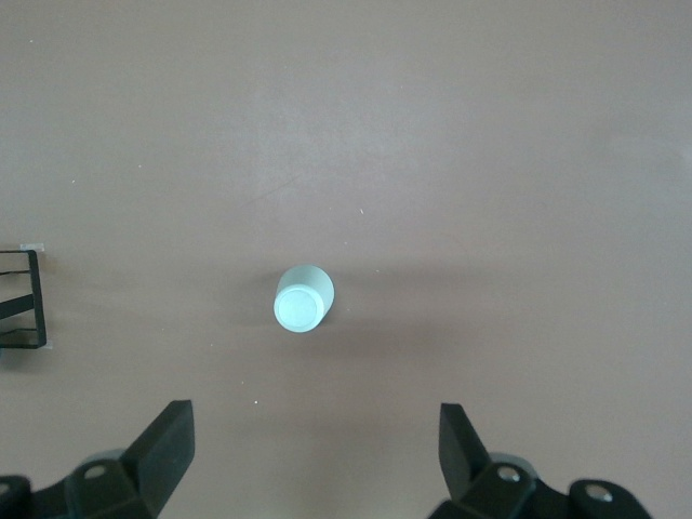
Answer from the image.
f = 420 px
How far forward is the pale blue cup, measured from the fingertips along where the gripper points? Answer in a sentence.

To be level with the pale blue cup, the gripper must still advance 30.2 centimeters.

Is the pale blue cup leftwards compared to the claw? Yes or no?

Yes.

